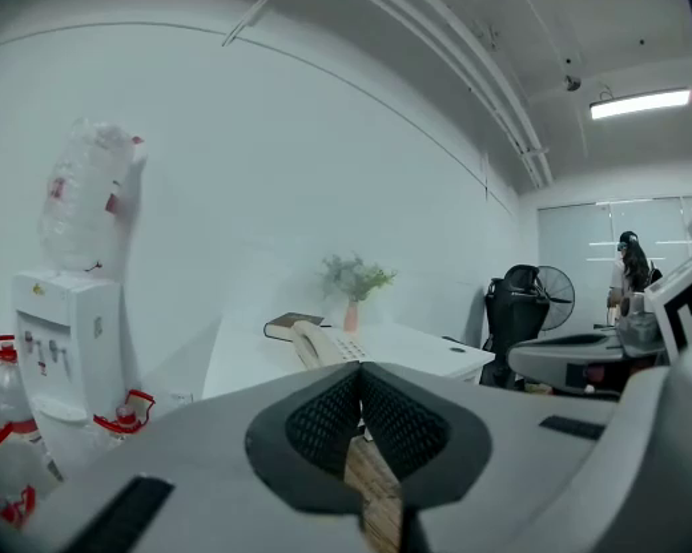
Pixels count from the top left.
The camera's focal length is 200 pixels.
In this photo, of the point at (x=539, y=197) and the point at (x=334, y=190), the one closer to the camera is the point at (x=334, y=190).
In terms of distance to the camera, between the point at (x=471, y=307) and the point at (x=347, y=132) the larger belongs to the point at (x=471, y=307).
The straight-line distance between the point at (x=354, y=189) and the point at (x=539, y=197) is 3.13 m.
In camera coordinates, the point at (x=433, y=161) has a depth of 1.33 m.
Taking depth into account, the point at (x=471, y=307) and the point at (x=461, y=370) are 1.40 m apart.
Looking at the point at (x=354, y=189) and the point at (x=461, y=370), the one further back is the point at (x=354, y=189).
